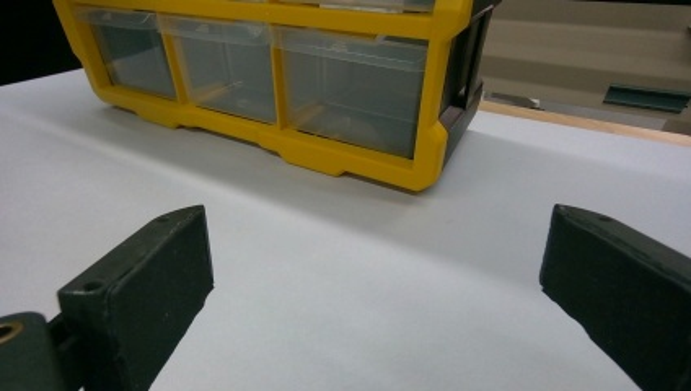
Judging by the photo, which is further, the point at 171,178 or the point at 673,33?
the point at 673,33

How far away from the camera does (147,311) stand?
0.065 meters

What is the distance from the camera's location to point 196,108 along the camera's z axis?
1.113 ft

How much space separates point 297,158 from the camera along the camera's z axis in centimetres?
29.1

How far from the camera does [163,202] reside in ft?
0.829

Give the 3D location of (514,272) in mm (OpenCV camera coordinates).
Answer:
(95, 44, 198)

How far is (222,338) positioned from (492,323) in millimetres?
129

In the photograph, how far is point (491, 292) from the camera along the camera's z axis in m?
0.187

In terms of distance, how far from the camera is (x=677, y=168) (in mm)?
295

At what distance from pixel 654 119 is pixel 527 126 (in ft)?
3.614

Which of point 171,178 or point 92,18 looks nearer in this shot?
point 171,178

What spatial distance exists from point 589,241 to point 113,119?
17.11 inches

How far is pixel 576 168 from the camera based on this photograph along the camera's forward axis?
29.4 cm

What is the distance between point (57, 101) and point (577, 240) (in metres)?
0.538

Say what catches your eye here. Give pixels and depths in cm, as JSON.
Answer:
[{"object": "organizer", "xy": [269, 80], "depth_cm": 28.5}]

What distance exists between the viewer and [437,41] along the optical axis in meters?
0.198

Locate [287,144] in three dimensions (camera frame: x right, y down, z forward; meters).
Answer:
(-0.047, -0.042, 0.289)

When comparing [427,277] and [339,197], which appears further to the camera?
[339,197]
